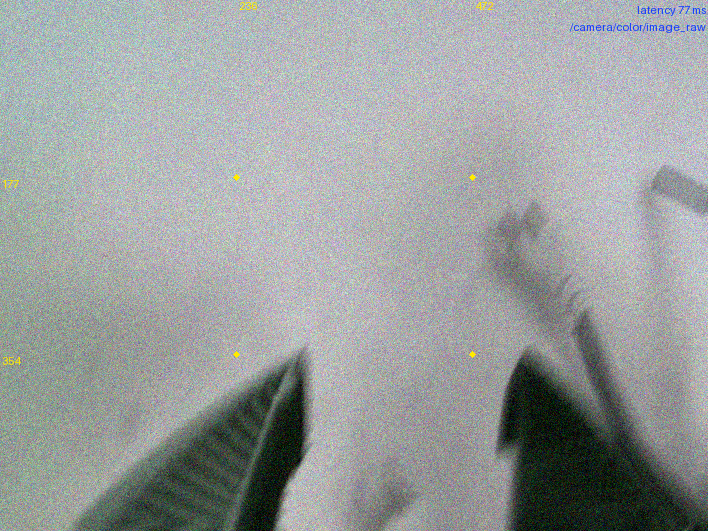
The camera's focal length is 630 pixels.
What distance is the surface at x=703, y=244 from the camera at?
24.9 cm.
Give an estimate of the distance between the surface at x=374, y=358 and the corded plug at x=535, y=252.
7.3 cm.
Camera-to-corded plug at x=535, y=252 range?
23.8 cm.
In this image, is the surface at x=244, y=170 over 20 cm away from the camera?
Yes.
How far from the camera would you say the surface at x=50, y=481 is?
19.6 cm.
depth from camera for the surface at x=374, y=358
22.0 cm.
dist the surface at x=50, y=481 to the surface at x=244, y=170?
12.4 cm.
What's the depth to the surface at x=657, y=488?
21.0 cm.
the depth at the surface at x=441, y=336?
22.5 cm.
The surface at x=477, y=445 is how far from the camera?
21.5 cm.
